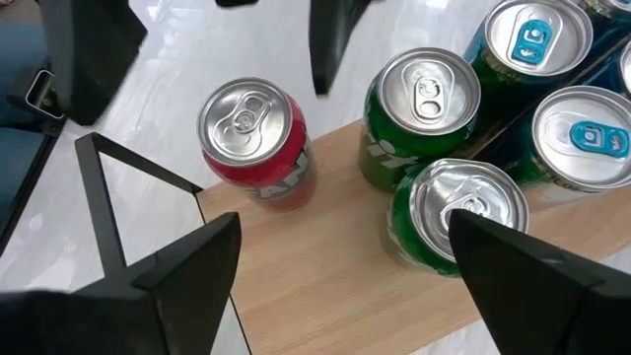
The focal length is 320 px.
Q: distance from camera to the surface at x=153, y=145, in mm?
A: 368 millimeters or so.
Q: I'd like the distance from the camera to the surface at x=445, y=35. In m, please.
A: 0.377 meters, roughly.
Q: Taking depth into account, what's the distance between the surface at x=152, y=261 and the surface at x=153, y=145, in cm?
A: Roughly 34.1 centimeters.
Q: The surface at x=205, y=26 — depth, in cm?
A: Estimated at 41.1 centimeters.
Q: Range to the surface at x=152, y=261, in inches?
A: Somewhere near 2.7 inches.
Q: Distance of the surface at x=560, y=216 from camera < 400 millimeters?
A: Yes
